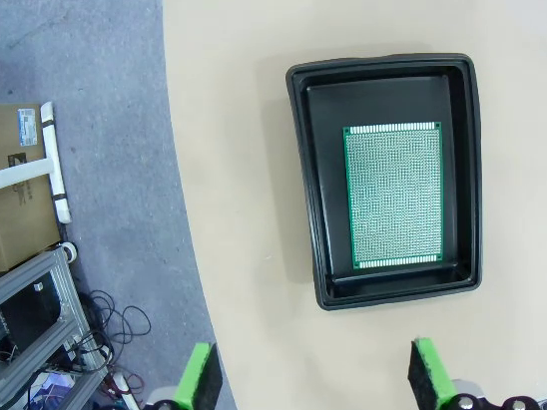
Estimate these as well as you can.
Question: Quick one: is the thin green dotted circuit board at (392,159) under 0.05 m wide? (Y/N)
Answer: N

